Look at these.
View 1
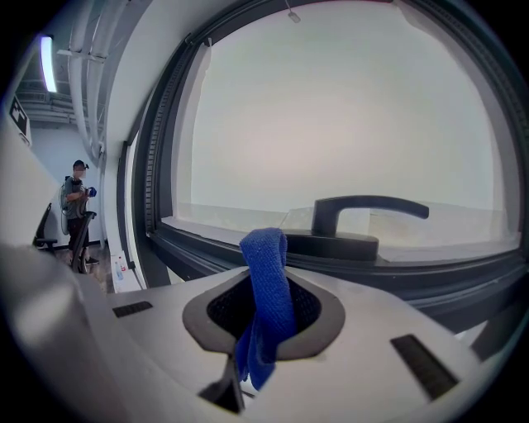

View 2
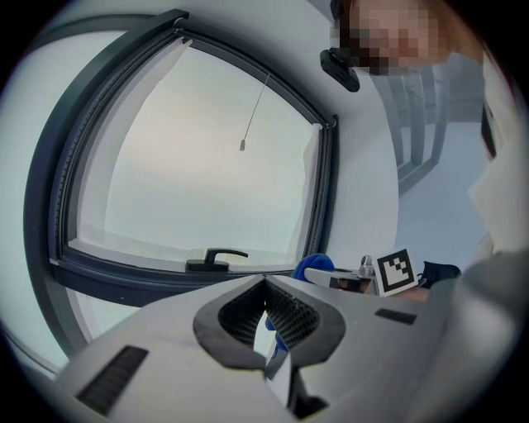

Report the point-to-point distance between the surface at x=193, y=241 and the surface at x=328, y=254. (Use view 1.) It's about 193 millimeters.
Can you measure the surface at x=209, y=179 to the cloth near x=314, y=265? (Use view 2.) Somewhere around 334 millimeters.
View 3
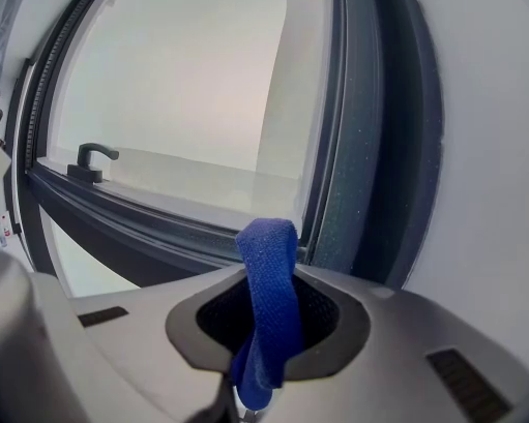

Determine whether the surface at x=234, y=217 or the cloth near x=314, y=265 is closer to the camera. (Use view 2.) the cloth near x=314, y=265
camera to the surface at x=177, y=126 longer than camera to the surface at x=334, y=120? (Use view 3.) yes
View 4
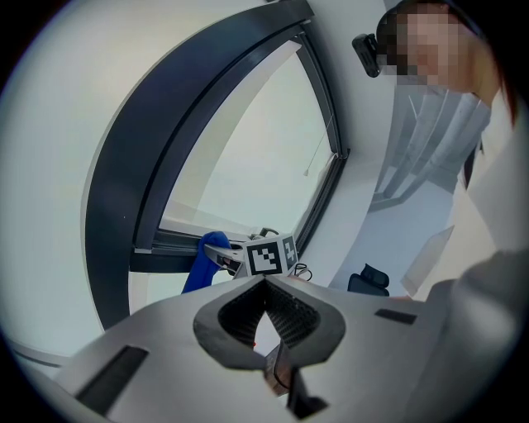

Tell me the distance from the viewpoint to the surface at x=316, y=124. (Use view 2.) Somewhere near 523 millimeters.
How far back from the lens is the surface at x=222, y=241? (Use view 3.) Estimated at 137 millimeters.
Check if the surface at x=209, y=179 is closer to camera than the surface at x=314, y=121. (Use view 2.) yes
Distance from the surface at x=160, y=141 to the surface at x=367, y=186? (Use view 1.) Roughly 466 millimeters.
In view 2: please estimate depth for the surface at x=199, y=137 Approximately 296 millimeters.
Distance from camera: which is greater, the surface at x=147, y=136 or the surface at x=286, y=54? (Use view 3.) The surface at x=147, y=136, by depth.
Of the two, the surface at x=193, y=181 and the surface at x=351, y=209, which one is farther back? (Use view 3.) The surface at x=193, y=181 is deeper.
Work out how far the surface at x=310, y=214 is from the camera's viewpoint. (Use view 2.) Approximately 526 millimeters.
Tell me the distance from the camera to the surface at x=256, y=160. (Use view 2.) The camera is 401 millimeters from the surface at x=256, y=160.
